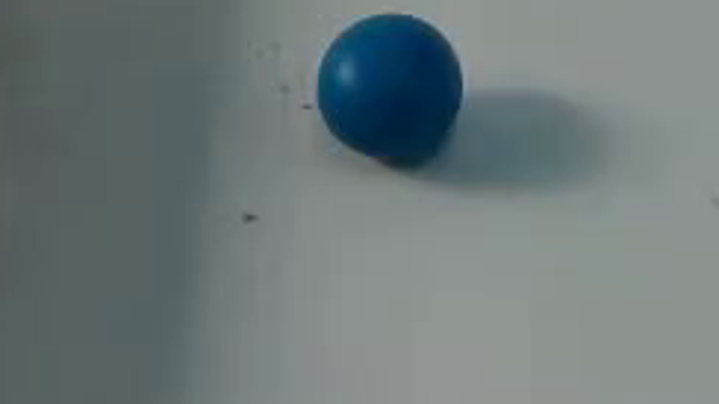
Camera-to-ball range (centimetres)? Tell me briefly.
That's 49.9 cm.
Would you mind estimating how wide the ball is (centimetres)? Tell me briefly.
I'd say 4.2 cm.
